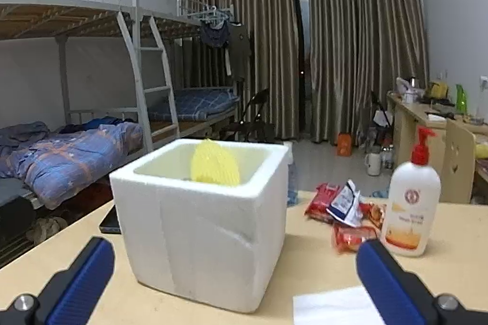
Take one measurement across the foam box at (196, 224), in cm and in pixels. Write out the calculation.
True size ≈ 20.7 cm
Edge pixels: (189, 300), (204, 139)
Apparent size = √((204 − 189)² + (300 − 139)²) = 162 px
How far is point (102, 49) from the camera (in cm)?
272.5
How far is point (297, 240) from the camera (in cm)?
45.4
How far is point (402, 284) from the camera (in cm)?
7.3
